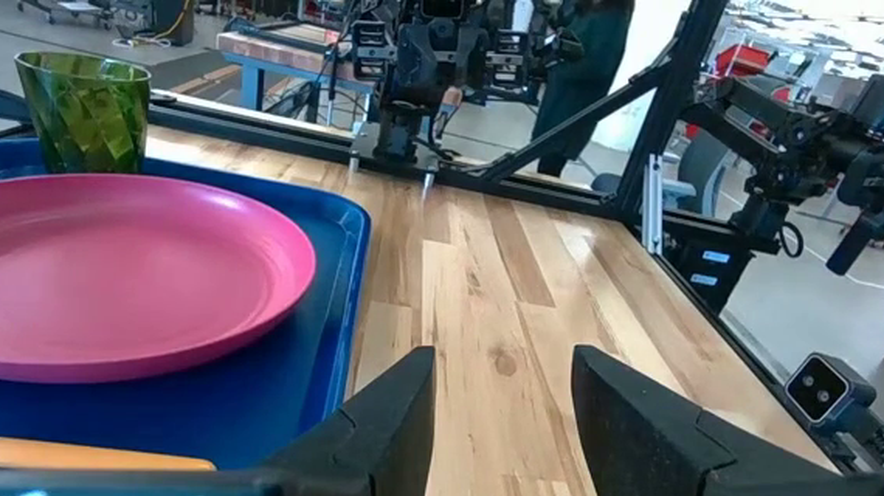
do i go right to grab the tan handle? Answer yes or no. no
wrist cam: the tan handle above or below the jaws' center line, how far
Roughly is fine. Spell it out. down by nine centimetres
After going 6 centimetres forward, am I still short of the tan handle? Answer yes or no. yes
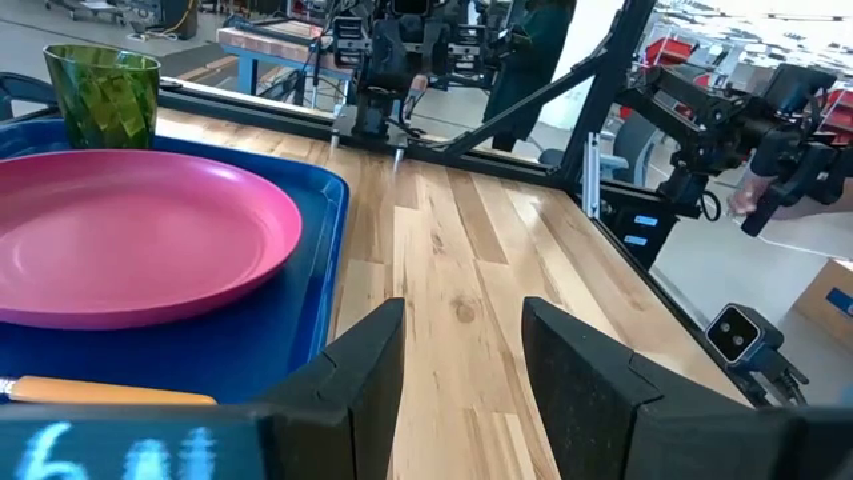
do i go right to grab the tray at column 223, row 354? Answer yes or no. no
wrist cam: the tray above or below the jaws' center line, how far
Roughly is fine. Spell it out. down by eleven centimetres
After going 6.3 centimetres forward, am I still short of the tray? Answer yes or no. yes
